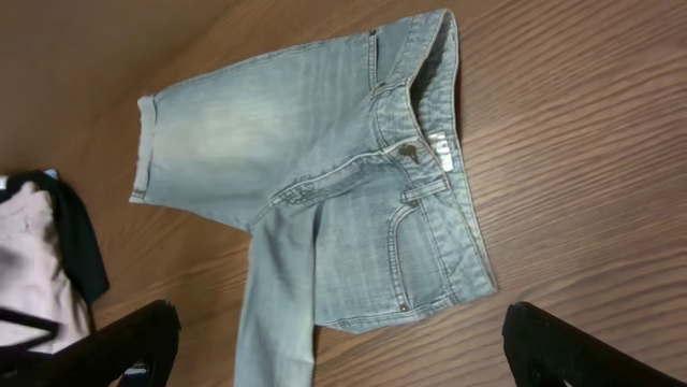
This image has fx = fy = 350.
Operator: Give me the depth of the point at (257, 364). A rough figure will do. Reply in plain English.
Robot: From the look of it, the point at (257, 364) is 0.42m from the camera.
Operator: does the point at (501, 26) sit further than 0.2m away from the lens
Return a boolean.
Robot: true
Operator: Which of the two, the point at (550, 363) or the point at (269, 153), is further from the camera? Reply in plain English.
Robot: Of the two, the point at (550, 363) and the point at (269, 153), the farther is the point at (269, 153).
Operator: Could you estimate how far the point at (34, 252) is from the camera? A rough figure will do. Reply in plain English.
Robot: Seen from the camera, the point at (34, 252) lies at a depth of 0.62m.
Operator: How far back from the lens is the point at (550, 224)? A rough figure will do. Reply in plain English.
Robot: From where the picture was taken, the point at (550, 224) is about 0.34m away.
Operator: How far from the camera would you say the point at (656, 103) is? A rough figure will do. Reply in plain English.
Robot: From the look of it, the point at (656, 103) is 0.31m from the camera.
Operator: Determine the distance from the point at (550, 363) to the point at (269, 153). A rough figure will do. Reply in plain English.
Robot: As the crow flies, the point at (550, 363) to the point at (269, 153) is 0.45m.
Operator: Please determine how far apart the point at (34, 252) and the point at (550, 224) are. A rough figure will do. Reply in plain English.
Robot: The direct distance between the point at (34, 252) and the point at (550, 224) works out to 0.81m.
